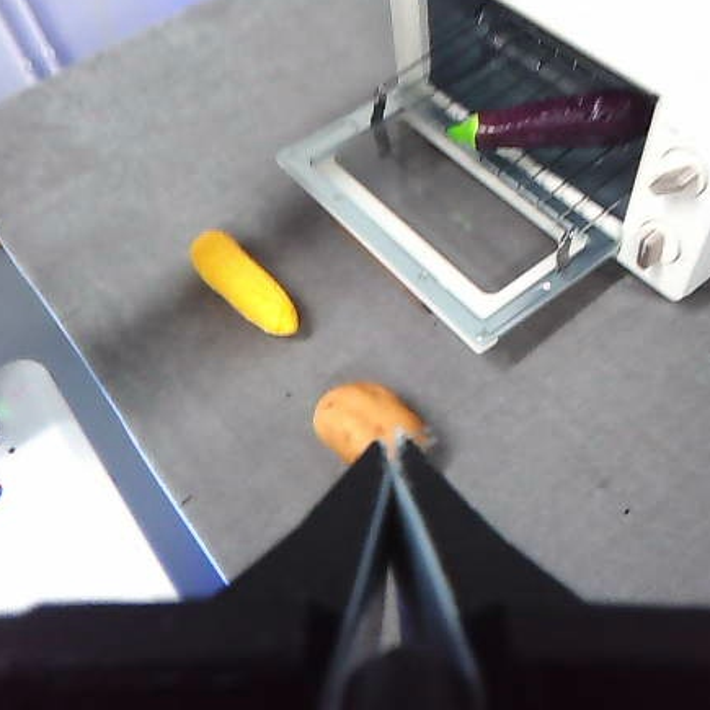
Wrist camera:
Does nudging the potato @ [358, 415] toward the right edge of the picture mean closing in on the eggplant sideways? yes
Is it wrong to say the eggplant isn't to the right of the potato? yes
